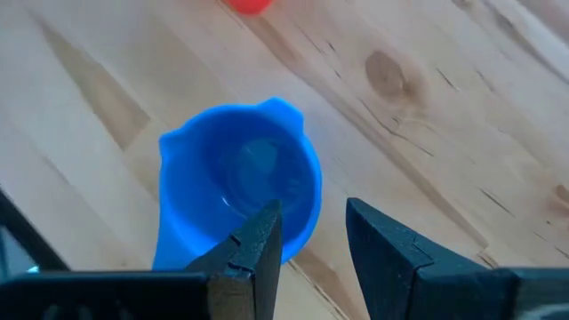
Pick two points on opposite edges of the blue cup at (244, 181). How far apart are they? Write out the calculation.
True span ≈ 7.4 cm
Edges: (158, 187), (322, 177)
Span in pixels = √((322 - 158)² + (187 - 177)²) = 164 px
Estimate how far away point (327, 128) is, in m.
0.16
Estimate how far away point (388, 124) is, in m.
0.16
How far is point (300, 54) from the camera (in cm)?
16.1
